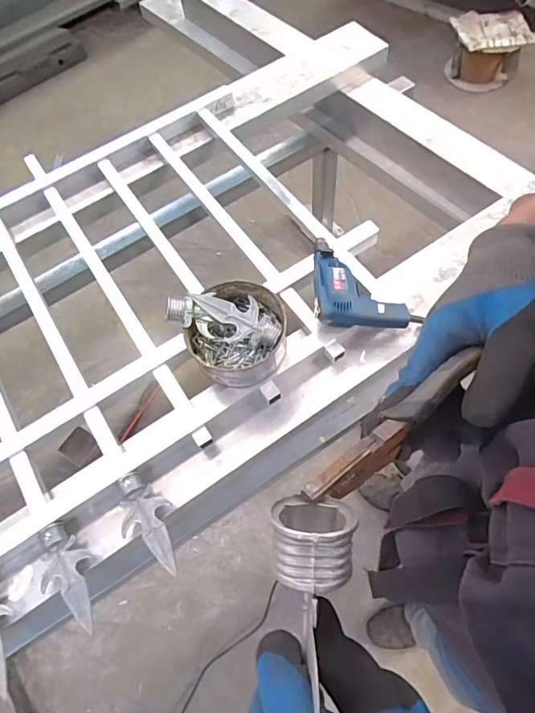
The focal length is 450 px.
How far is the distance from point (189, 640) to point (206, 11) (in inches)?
73.19

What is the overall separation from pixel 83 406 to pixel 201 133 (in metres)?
0.715

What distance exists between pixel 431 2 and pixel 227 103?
1.827 m

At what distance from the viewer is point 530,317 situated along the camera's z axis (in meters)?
0.266

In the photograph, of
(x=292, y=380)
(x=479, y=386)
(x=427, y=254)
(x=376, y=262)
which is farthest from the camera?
(x=376, y=262)

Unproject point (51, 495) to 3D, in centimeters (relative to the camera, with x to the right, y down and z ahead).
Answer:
(-33.4, 21.6, 70.5)

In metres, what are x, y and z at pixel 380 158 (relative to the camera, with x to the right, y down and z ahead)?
(0.294, -0.517, 1.187)

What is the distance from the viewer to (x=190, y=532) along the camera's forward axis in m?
0.868

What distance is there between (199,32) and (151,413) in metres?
1.264

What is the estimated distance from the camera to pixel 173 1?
1.524m

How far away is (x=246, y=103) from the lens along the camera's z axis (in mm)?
1135

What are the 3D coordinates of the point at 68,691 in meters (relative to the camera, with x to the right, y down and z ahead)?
(-0.486, 0.819, 1.111)

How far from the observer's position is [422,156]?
106.8cm

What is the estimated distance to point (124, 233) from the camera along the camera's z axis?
1.203 meters

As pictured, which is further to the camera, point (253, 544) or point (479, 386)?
point (253, 544)

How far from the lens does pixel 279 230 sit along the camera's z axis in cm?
170.6

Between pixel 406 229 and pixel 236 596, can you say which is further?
pixel 406 229

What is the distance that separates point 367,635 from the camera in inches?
45.05

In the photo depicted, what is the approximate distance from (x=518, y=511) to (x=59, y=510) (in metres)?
0.652

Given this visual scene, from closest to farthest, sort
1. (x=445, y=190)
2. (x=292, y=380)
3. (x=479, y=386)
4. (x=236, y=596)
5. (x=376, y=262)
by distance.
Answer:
(x=479, y=386) < (x=292, y=380) < (x=445, y=190) < (x=236, y=596) < (x=376, y=262)

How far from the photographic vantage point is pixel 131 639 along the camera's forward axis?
1.173 metres

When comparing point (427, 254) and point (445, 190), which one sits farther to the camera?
point (445, 190)

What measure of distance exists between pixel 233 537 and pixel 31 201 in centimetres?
98.3
